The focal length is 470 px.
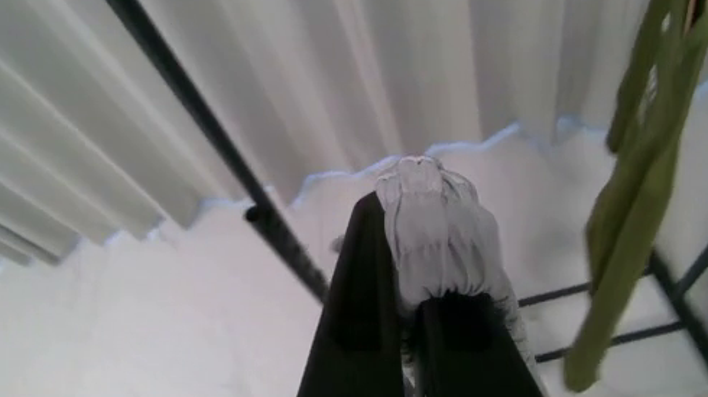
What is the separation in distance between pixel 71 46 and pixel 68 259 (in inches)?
35.51

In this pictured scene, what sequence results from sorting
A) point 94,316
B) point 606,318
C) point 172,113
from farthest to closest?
point 94,316 > point 172,113 > point 606,318

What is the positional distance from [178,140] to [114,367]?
2.369 feet

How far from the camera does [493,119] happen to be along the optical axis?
1.467 m

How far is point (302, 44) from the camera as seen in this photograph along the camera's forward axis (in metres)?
1.172

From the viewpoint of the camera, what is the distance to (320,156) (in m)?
1.542

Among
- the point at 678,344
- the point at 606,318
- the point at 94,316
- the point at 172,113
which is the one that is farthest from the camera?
the point at 94,316

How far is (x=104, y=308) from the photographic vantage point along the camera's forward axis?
1539 millimetres

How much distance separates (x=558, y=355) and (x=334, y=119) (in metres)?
0.870

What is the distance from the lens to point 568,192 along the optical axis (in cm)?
135.8

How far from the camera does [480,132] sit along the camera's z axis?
1488 millimetres

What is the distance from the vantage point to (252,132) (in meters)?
1.353

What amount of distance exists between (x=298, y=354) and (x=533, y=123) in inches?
38.49

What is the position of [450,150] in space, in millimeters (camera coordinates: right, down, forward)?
(319, -156, 1555)

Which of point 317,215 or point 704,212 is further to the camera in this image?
point 317,215

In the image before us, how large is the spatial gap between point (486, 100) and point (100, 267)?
55.95 inches

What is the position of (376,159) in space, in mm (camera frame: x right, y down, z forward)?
(77, -128, 1573)

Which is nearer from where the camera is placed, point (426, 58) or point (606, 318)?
point (606, 318)

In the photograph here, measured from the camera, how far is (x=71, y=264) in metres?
1.684

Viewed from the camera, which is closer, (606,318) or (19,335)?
(606,318)

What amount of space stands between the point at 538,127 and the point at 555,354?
0.680m

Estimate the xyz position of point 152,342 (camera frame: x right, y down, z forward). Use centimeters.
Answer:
(-62.1, 44.7, 142.0)

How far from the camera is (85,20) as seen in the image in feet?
3.435
